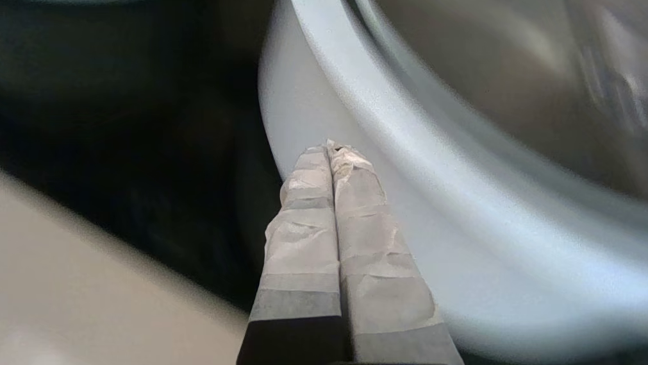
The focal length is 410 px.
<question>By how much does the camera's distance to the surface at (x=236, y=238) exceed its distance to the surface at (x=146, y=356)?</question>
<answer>0.044 metres.</answer>
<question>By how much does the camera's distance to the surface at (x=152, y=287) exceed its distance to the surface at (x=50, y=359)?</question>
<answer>0.031 metres.</answer>
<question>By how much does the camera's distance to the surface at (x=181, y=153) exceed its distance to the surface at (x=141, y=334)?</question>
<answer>0.052 metres.</answer>
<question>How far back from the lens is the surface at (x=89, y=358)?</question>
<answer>0.185 metres.</answer>
